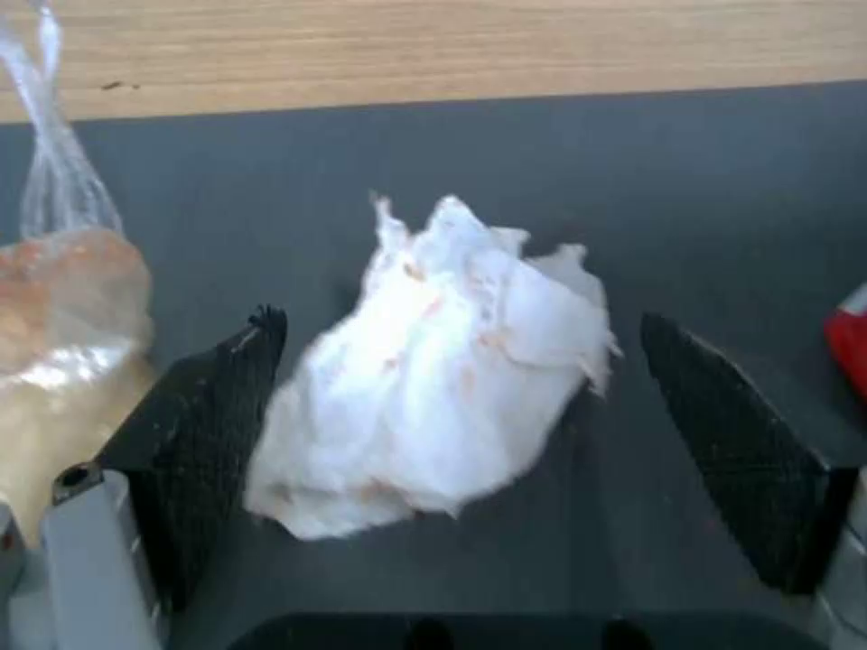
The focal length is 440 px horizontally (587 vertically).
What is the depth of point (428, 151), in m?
0.191
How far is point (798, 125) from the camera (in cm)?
22.4
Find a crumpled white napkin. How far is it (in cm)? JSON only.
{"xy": [434, 369], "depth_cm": 11.3}
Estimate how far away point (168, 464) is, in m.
0.073
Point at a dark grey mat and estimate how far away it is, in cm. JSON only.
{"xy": [271, 181], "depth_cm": 17.5}
